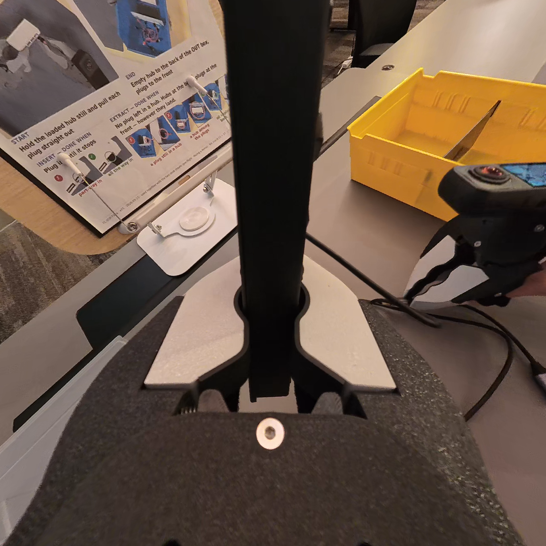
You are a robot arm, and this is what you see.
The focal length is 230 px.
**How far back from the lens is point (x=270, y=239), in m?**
0.070 m

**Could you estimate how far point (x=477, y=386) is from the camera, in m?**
0.259 m

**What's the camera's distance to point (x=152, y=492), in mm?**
41 mm

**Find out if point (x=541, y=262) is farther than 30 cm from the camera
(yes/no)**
no

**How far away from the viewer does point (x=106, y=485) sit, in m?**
0.042 m

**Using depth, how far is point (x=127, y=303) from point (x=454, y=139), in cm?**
68.1 cm

